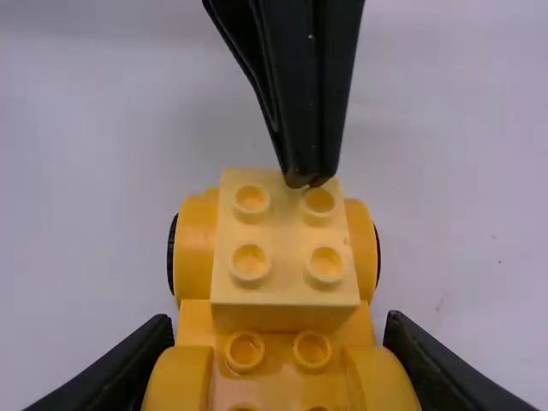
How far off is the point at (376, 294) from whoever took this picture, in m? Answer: 0.116
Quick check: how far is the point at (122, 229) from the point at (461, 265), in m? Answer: 0.129
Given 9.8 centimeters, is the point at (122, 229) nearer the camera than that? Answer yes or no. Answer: no
